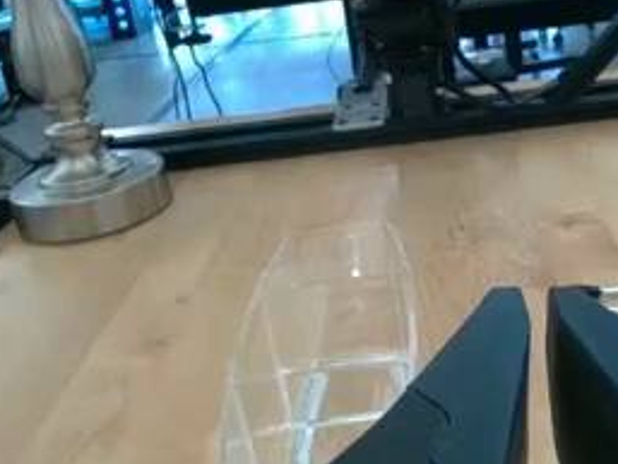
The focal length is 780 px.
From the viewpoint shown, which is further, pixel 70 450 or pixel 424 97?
pixel 424 97

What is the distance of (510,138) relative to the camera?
2.423 ft

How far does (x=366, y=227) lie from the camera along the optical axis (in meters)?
0.602

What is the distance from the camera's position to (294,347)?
46.4 cm

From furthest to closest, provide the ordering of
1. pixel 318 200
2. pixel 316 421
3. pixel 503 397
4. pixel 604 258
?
pixel 318 200, pixel 604 258, pixel 316 421, pixel 503 397

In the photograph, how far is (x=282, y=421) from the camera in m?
0.402

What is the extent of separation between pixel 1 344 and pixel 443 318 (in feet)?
0.927

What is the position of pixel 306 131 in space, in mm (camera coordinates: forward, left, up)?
(808, 0, 104)

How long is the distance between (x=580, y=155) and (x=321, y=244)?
25.3 centimetres

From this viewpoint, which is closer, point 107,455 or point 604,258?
point 107,455

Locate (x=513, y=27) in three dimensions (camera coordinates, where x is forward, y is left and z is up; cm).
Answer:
(124.8, -34.0, 34.1)

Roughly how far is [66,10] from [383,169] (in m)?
0.295

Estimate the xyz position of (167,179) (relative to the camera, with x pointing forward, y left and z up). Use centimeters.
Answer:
(74.2, 12.5, 4.9)

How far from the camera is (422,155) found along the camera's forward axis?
2.419 feet

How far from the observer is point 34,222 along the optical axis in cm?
68.6

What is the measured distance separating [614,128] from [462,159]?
154 millimetres

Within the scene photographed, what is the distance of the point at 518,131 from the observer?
2.465 feet

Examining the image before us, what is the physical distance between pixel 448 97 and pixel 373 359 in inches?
16.81

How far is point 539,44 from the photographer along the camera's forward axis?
4.135 ft

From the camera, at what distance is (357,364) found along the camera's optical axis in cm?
43.4

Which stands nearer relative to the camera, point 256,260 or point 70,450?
point 70,450

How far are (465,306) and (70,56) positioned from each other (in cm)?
39.4

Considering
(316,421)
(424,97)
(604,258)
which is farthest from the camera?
(424,97)
